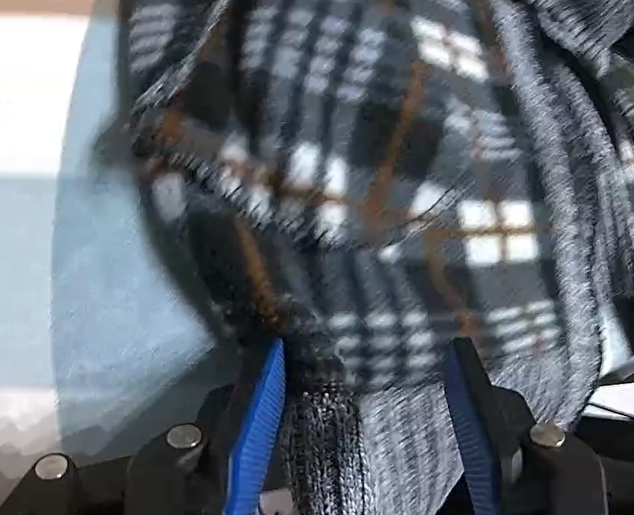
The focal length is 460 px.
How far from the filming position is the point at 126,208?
0.117 metres

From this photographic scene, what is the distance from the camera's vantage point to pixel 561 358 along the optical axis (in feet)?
0.504

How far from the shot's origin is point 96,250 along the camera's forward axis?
11.1 centimetres

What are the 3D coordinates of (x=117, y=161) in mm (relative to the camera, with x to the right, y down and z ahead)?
(-56, -26, 118)

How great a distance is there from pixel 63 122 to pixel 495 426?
5.14 inches

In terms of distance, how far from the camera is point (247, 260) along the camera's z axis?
0.375ft

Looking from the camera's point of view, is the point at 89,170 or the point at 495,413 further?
the point at 89,170

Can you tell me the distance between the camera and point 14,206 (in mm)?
102

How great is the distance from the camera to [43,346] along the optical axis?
0.099 meters

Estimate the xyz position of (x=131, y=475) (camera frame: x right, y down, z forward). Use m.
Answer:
(-0.032, 0.037, 0.067)

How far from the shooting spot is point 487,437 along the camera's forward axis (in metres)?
0.075

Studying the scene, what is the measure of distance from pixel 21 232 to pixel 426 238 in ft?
0.379

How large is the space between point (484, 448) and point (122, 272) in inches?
3.70

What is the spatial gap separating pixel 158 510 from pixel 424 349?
0.088 m

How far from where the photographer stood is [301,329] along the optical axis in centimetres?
11.1

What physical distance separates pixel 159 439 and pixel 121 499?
0.014 metres

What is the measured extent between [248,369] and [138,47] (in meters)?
0.099

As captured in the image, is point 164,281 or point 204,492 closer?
point 204,492

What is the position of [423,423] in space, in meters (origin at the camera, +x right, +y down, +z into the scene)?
(0.029, 0.047, 0.121)

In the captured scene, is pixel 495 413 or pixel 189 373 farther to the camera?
pixel 189 373

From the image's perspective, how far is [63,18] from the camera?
0.383 feet
